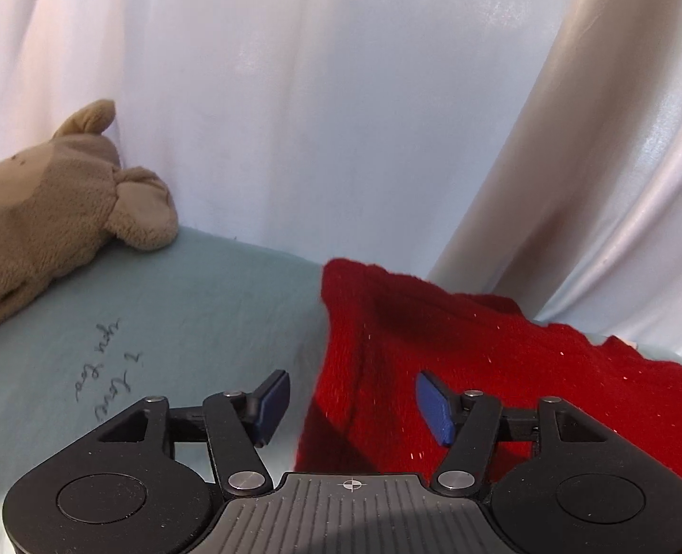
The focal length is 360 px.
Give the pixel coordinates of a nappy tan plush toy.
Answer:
[50, 215]

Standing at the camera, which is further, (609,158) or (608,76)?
(609,158)

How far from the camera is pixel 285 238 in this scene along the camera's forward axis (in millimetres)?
359

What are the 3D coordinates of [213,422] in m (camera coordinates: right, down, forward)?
(-0.032, 0.036, 0.081)

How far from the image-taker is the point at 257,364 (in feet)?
0.786

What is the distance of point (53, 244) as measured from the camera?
0.742 ft

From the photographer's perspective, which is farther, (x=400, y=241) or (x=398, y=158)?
(x=400, y=241)

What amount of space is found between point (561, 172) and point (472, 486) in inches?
11.19

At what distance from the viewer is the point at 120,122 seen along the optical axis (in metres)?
0.321

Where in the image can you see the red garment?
(516, 372)

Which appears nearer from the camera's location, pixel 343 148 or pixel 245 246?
pixel 343 148

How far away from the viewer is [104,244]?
0.908 feet

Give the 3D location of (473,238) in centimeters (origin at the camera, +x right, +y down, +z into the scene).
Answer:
(12.0, -3.6, 31.1)

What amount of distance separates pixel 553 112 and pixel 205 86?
0.292m

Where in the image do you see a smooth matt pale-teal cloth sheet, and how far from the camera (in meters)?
[169,305], 0.261 meters

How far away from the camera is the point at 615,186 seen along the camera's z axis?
256mm

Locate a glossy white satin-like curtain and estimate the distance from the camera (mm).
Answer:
(350, 120), 271 mm

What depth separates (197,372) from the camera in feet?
0.735

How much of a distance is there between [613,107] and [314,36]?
0.809 feet

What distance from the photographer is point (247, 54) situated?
0.249 m

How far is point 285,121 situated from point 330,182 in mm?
68
